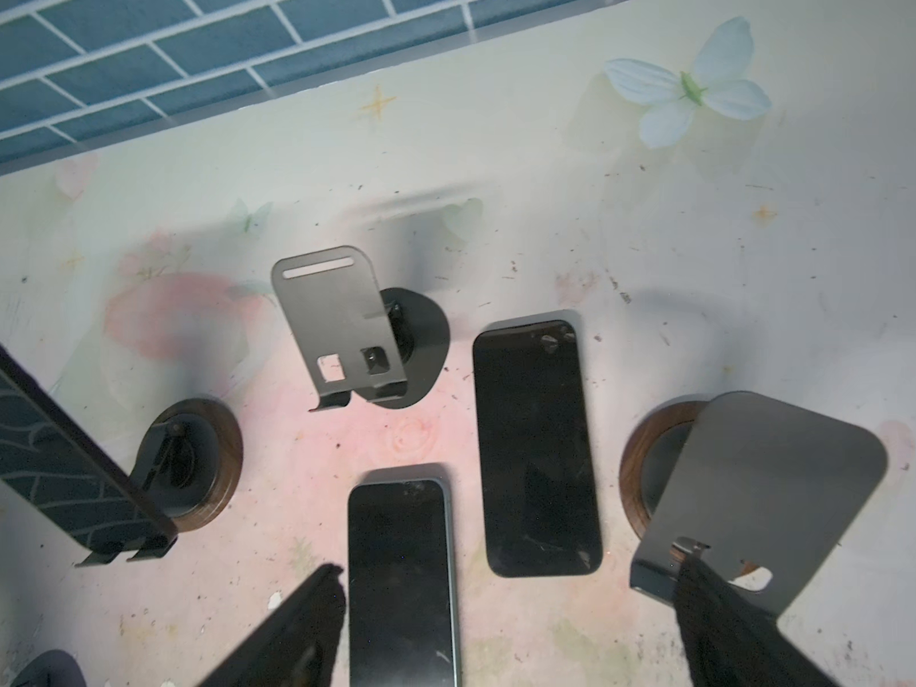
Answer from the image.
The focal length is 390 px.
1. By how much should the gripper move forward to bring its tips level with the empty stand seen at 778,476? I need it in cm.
5.9 cm.
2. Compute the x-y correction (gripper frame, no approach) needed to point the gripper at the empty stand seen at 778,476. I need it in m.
Right: 0.115 m and down: 0.024 m.
